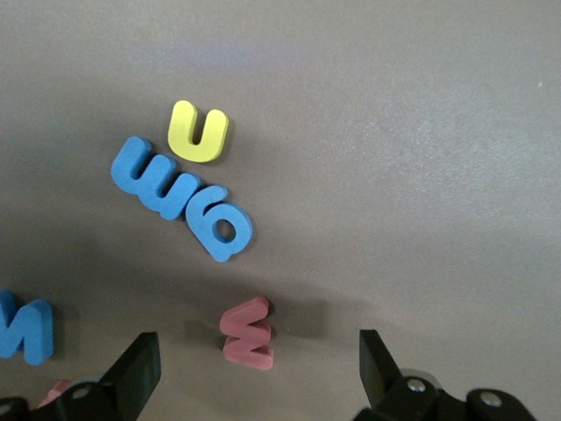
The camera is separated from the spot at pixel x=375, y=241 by 162 mm.
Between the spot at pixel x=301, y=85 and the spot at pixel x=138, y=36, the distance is 75 mm.
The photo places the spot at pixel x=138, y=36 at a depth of 147 mm.
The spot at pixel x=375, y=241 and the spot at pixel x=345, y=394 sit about 84 mm from each other.
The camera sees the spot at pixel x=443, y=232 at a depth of 161 mm.
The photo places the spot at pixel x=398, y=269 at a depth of 164 mm.
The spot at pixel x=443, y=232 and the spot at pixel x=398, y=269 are 27 mm apart.
